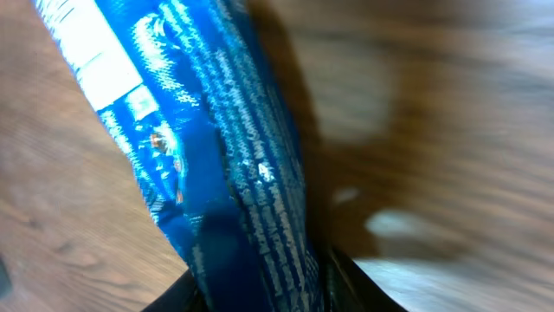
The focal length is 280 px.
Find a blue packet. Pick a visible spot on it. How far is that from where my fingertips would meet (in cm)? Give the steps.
Where the fingertips would meet: pixel (273, 257), depth ≈ 9.5 cm
Blue packet: pixel (164, 56), depth ≈ 6.7 cm
Forward = object depth − fingertip depth = 6.7 − 9.5 = -2.8 cm
Right of the fingertips ≈ -2.6 cm
Down from the fingertips ≈ -5.8 cm
Straight-line distance = √(forward² + right² + down²) = √((-2.8)² + (-2.6)² + (-5.8)²) = 6.9 cm
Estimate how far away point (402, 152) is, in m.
0.080
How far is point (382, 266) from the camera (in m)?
0.096
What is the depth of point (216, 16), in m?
0.069
